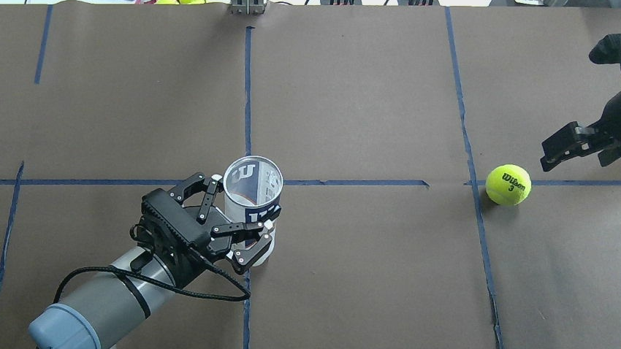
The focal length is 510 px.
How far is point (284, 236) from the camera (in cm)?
86.3
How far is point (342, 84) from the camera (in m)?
0.973
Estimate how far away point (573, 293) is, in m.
0.830
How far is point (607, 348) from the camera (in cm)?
80.0
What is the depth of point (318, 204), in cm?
88.7
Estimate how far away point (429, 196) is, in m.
0.892
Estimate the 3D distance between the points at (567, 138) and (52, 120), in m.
0.829
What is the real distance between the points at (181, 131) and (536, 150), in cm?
64.6
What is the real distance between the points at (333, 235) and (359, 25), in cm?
46.2
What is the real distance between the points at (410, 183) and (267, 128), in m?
0.276
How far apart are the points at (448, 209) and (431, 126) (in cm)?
16.7
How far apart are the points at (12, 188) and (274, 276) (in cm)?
48.3
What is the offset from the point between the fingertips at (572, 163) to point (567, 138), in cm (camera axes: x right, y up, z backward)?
-6.3, 1.8, 9.2
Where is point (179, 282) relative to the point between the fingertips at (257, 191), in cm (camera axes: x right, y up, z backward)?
-9.0, -11.6, 9.7
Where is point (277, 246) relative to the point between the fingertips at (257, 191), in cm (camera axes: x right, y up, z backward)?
3.4, -7.5, -16.5
